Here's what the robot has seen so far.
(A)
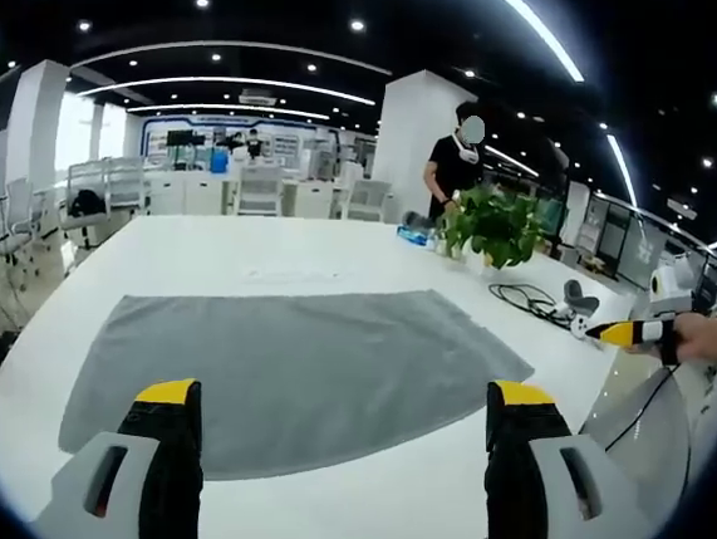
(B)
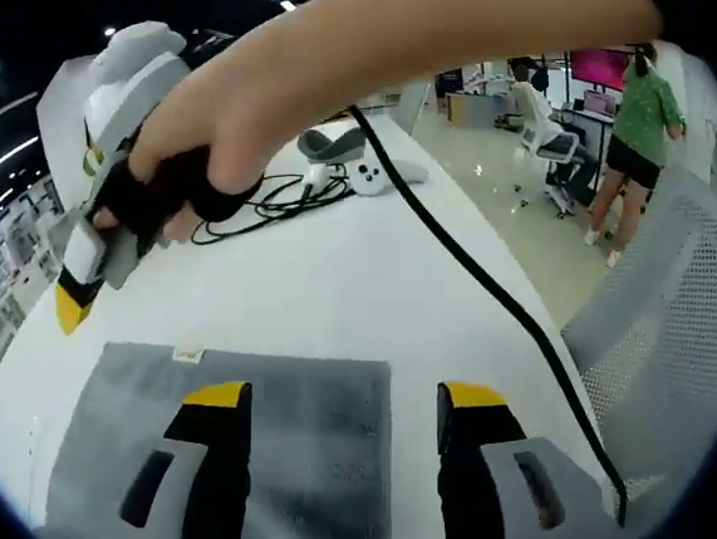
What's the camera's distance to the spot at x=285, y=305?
24 cm
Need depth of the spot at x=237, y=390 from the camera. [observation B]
9 cm
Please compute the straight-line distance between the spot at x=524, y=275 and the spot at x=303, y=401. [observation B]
23 cm
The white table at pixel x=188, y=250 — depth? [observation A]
62 cm
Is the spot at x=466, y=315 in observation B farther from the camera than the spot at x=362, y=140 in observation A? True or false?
False
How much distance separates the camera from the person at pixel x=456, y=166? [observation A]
161 cm
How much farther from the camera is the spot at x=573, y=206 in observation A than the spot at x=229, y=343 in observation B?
442 cm
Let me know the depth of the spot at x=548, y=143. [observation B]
154 cm
